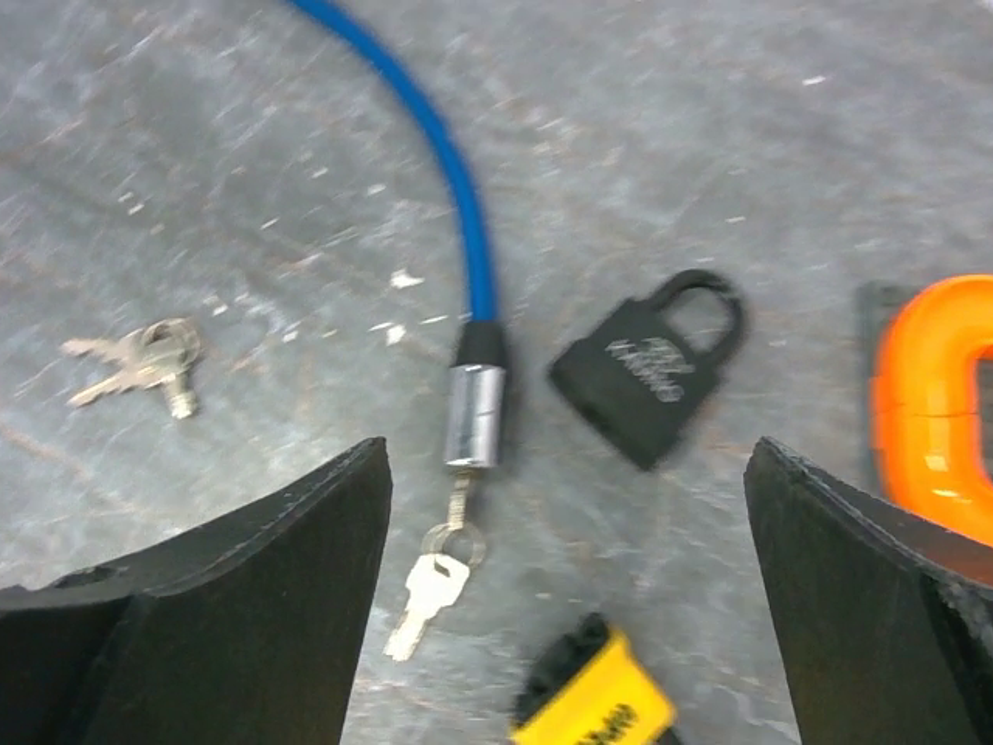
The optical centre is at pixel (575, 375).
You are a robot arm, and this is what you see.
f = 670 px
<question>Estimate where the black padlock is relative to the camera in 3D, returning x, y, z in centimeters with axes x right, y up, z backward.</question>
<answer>(2.3, -0.2, -25.8)</answer>
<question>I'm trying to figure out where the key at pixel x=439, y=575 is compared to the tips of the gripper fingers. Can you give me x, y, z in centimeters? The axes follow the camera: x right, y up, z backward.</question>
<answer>(-5.0, -5.9, -10.5)</answer>
